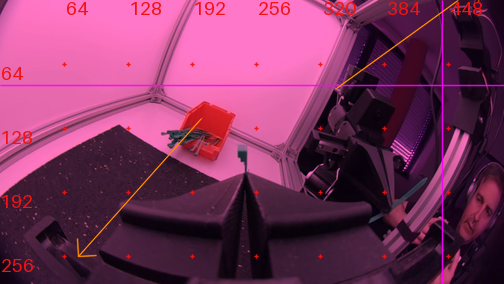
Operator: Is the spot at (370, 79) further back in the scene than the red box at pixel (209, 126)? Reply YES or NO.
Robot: NO
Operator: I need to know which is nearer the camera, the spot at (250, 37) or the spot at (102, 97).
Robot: the spot at (102, 97)
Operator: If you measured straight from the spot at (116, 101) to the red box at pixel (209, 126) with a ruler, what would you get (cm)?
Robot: 39.5 cm
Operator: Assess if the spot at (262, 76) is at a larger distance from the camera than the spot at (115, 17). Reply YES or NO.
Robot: YES
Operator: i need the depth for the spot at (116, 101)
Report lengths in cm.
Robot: 55.3 cm
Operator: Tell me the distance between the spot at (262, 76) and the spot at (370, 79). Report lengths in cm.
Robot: 57.9 cm
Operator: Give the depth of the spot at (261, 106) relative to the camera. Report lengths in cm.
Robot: 80.7 cm
